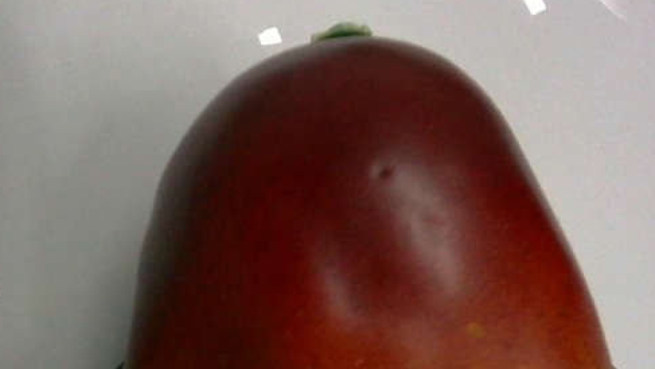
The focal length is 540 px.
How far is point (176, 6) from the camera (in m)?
0.124
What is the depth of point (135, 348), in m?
0.064
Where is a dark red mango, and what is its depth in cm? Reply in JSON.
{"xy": [367, 334], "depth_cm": 5.9}
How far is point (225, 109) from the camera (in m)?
0.074
